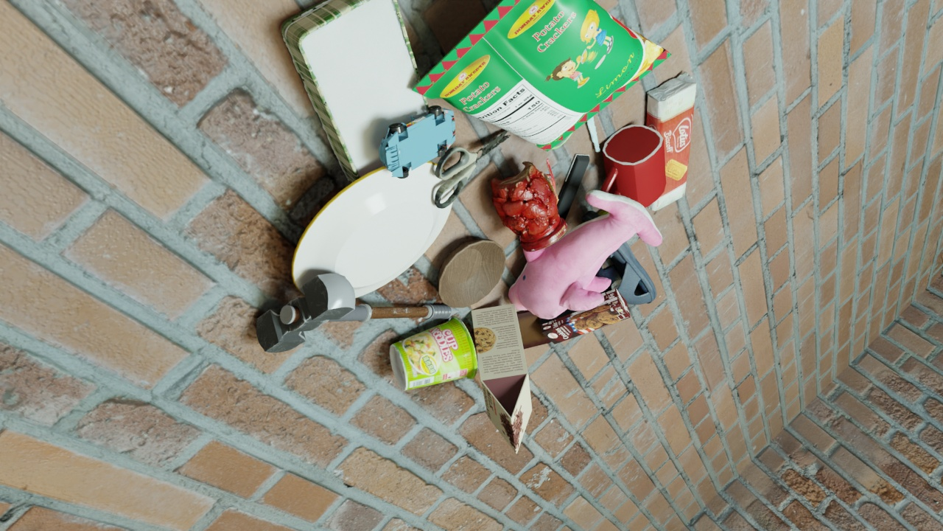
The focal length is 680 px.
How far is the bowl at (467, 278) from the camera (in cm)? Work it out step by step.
Edge pixels: (473, 242), (473, 308)
True span ~ 9.6 cm
Span in the image = 308 - 242 = 66 px
Distance from the camera = focal length * true span / span in the image = 680 * 9.6 / 66 = 98.9 cm
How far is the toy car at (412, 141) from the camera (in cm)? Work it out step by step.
Edge pixels: (380, 161), (453, 115)
True span ~ 9.4 cm
Span in the image = sqrt((453 - 380)**2 + (161 - 115)**2) = 86 px
Distance from the camera = focal length * true span / span in the image = 680 * 9.4 / 86 = 74.3 cm
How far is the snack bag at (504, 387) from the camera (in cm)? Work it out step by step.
Edge pixels: (495, 306), (517, 452)
True span ~ 22.4 cm
Span in the image = sqrt((517 - 495)**2 + (452 - 306)**2) = 148 px
Distance from the camera = focal length * true span / span in the image = 680 * 22.4 / 148 = 102.9 cm
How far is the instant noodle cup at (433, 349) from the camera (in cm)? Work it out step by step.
Edge pixels: (390, 361), (473, 345)
True span ~ 12.6 cm
Span in the image = sqrt((473 - 390)**2 + (361 - 345)**2) = 85 px
Distance from the camera = focal length * true span / span in the image = 680 * 12.6 / 85 = 100.8 cm
